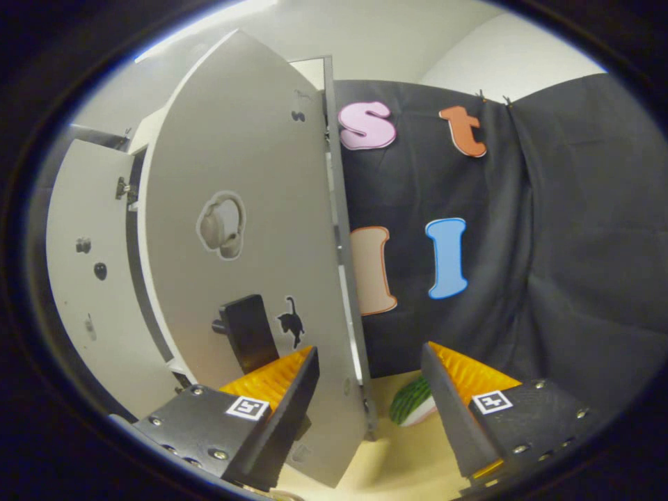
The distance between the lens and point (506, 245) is 68.2 cm.
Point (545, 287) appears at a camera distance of 60.2 cm.
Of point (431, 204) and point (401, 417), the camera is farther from point (431, 204).
